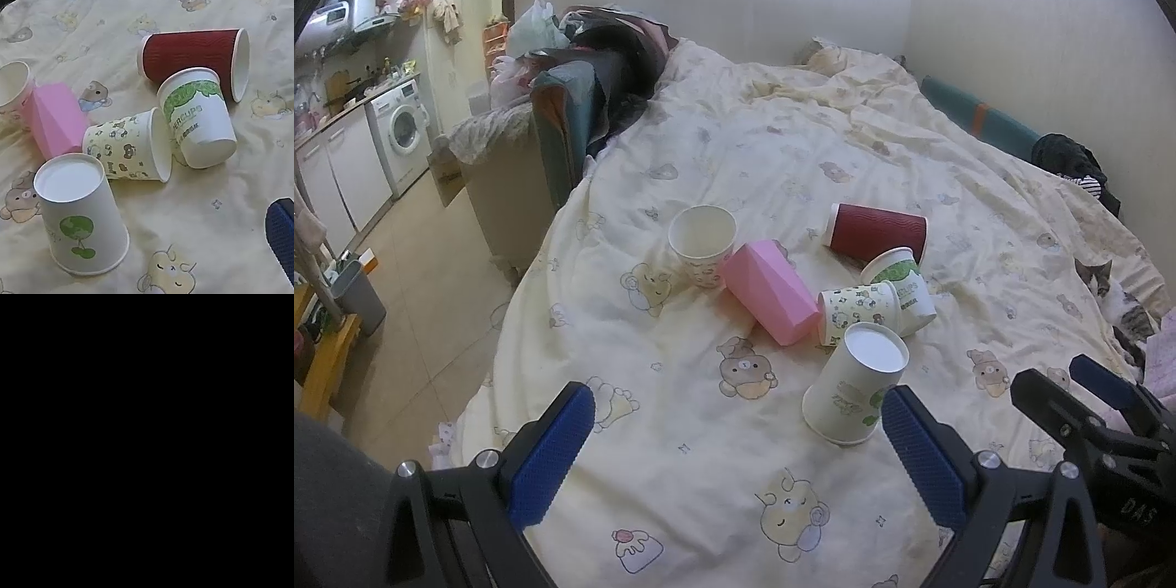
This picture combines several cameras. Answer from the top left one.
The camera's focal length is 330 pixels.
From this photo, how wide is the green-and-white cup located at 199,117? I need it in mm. 60 millimeters
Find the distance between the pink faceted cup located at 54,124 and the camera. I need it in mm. 330 millimeters
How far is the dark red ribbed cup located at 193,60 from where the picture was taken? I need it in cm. 36 centimeters
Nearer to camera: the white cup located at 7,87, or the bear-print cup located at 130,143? the bear-print cup
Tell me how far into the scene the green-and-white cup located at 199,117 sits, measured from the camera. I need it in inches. 12 inches
